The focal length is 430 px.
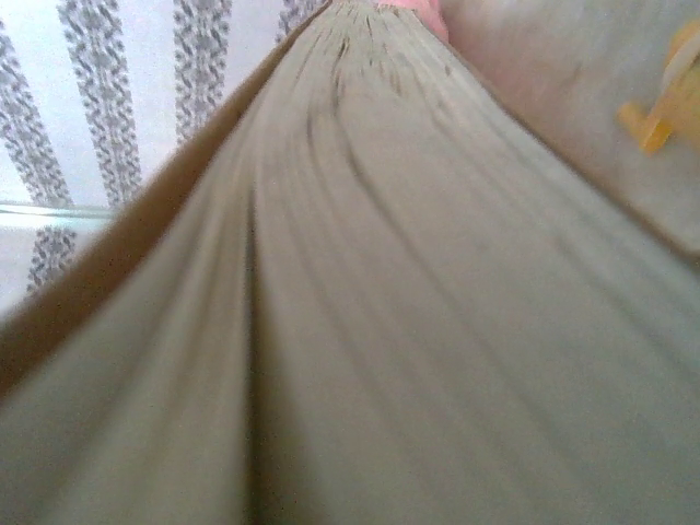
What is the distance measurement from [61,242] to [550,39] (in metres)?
0.935

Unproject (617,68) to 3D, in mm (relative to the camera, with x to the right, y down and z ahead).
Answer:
(140, -104, 222)

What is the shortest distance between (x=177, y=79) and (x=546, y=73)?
0.561 meters

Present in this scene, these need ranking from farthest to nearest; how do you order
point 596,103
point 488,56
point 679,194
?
point 488,56 > point 596,103 > point 679,194

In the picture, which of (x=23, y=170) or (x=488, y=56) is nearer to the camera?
(x=488, y=56)

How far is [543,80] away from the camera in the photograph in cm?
27.1

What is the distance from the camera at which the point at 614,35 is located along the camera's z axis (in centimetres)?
22.4

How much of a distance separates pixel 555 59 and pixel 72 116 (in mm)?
719

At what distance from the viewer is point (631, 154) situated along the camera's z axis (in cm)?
21.3

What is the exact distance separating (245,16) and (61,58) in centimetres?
26.6

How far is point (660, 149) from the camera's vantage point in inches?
7.87

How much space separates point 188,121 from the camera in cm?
72.2

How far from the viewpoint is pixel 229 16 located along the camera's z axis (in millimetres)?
564

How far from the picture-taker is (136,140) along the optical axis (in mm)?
745

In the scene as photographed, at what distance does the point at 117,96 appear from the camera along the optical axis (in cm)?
65.9

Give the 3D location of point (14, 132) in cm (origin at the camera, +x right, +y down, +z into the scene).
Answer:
(-55.0, -22.0, 69.7)

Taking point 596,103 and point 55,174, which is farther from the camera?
point 55,174

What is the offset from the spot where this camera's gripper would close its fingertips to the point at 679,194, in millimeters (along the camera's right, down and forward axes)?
(148, -68, 99)

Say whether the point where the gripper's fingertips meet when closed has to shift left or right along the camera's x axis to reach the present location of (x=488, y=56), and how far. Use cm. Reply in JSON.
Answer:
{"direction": "right", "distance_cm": 10.4}

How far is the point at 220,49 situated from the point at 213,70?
0.129ft

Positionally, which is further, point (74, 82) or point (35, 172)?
point (35, 172)

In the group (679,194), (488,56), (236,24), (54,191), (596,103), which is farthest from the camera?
(54,191)

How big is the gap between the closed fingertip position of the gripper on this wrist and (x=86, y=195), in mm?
953

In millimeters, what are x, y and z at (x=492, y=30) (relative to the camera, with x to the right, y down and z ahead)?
(106, -177, 318)

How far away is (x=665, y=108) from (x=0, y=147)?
913 mm

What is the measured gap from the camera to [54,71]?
60.8 cm
